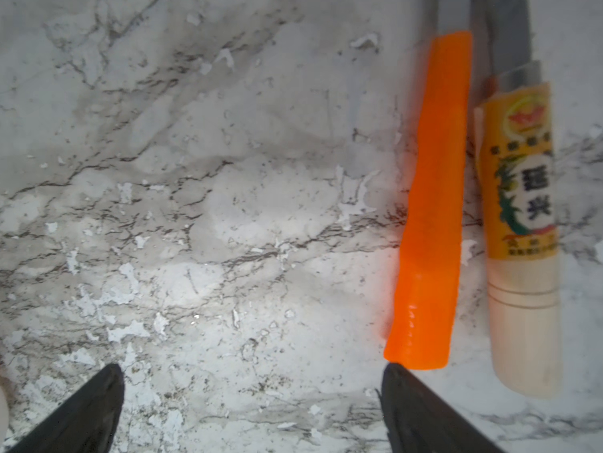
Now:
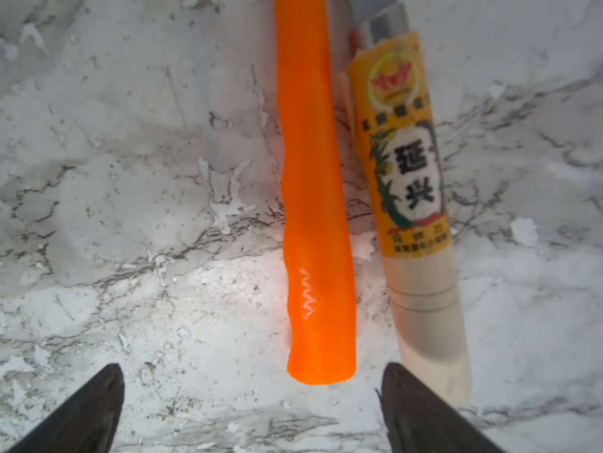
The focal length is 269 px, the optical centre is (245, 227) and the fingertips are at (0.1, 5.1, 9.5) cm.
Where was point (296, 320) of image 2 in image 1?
[399, 310]
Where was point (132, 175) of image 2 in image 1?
[278, 173]
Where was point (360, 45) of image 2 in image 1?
[497, 88]
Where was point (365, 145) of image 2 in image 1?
[491, 166]
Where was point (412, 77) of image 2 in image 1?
[545, 117]
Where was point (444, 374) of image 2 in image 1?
[541, 365]
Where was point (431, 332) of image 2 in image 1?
[534, 327]
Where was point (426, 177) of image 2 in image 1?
[547, 195]
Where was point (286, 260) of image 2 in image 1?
[401, 256]
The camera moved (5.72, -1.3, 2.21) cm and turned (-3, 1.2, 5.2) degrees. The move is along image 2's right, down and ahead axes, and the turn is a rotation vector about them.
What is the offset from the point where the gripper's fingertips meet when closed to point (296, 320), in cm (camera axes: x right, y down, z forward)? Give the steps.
In image 1: (399, 310)
Lens distortion: small
Corrected for the turn = (399, 310) rotated by (3, -1.2, -5.2) degrees = (396, 280)
Parallax in x = 396 - 296 = 100 px
Pixels from centre = 396 - 245 = 151 px
Depth = (focal length * move right - pixels from centre * move ahead) / parallax = (269 * 5.72 - 151 * 2.21) / 100 = (1538.68 - 333.71) / 100 = 1204.97 / 100 = 12.0 cm
Right of the camera: about 2.3 cm
Down from the camera: about 3.9 cm
Offset = (right, down, depth) - fingertips = (2.3, 3.9, 12.0) - (0.1, 5.1, 9.5) = (2.2, -1.2, 2.5) cm
Would closing now pinch that exact spot? no
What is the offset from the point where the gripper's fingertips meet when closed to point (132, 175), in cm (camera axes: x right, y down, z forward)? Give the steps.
In image 1: (278, 173)
Lens distortion: small
Corrected for the turn = (278, 173) rotated by (3, -1.2, -5.2) degrees = (267, 156)
Parallax in x = 267 - 132 = 135 px
Pixels from centre = 267 - 245 = 22 px
Depth = (focal length * move right - pixels from centre * move ahead) / parallax = (269 * 5.72 - 22 * 2.21) / 135 = (1538.68 - 48.62) / 135 = 1490.06 / 135 = 11.0 cm
Right of the camera = (x - centre x) * depth / focal length = (132 - 245) * 11.0 / 269 = -4.6 cm
Down from the camera = (y - centre y) * depth / focal length = (175 - 227) * 11.0 / 269 = -2.1 cm
Offset = (right, down, depth) - fingertips = (-4.6, -2.1, 11.0) - (0.1, 5.1, 9.5) = (-4.7, -7.2, 1.5) cm
Would closing now pinch that exact spot? no
